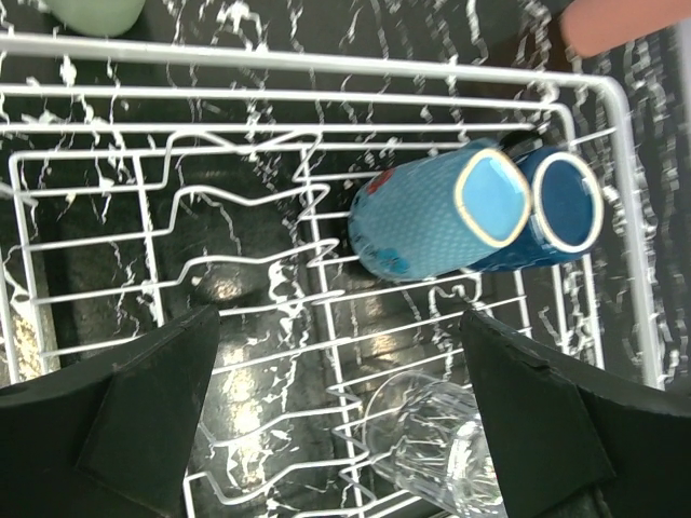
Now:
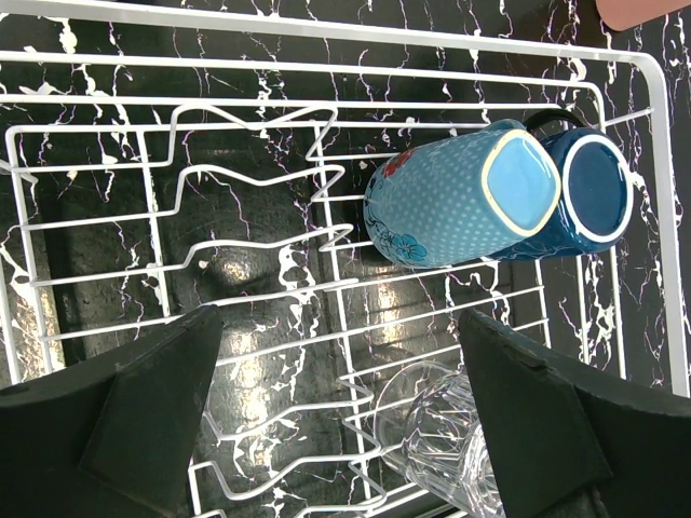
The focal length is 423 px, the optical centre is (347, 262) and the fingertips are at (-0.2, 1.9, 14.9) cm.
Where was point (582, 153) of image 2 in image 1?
[552, 170]
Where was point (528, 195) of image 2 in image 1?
[500, 209]
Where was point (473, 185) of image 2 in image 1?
[448, 200]
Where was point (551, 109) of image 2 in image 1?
[524, 129]
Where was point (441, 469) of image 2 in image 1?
[431, 475]
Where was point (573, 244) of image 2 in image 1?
[547, 255]
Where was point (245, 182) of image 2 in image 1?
[235, 203]
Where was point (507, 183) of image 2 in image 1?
[481, 199]
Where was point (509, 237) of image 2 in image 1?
[484, 249]
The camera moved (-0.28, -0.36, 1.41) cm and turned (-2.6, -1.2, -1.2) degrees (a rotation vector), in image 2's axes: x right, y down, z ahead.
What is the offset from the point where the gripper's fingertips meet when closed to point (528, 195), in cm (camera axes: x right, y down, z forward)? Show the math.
In image 1: (500, 209)
Lens distortion: small
Without the rotation = (500, 209) rotated by (2.6, 1.2, 1.2) degrees = (512, 192)
Parallax in x = 512 − 528 = -16 px
Pixels from centre = 512 − 347 = 165 px
Depth = (focal length × move right − pixels from centre × move ahead) / parallax = (423 × (-0.28) − 165 × 1.41) / (-16) = (-118.44 − 232.65) / (-16) = -351.09 / (-16) = 21.9 cm
Right of the camera = (x − centre x) × depth / focal length = (528 − 347) × 21.9 / 423 = 9.4 cm
Down from the camera = (y − centre y) × depth / focal length = (195 − 262) × 21.9 / 423 = -3.5 cm
From the fingertips = (right, down, depth) − fingertips = (9.4, -3.5, 21.9) − (-0.2, 1.9, 14.9) = (9.6, -5.4, 7.0) cm
Between the fingers? no
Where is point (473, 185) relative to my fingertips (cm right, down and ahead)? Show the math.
In image 1: (448, 200)
Lens distortion: small
Without the rotation = (448, 200) rotated by (2.6, 1.2, 1.2) degrees = (460, 182)
Parallax in x = 460 − 473 = -13 px
Pixels from centre = 460 − 347 = 113 px
Depth = (focal length × move right − pixels from centre × move ahead) / parallax = (423 × (-0.28) − 113 × 1.41) / (-13) = (-118.44 − 159.33) / (-13) = -277.77 / (-13) = 21.4 cm
Right of the camera = (x − centre x) × depth / focal length = (473 − 347) × 21.4 / 423 = 6.4 cm
Down from the camera = (y − centre y) × depth / focal length = (185 − 262) × 21.4 / 423 = -3.9 cm
From the fingertips = (right, down, depth) − fingertips = (6.4, -3.9, 21.4) − (-0.2, 1.9, 14.9) = (6.6, -5.8, 6.5) cm
Between the fingers? no
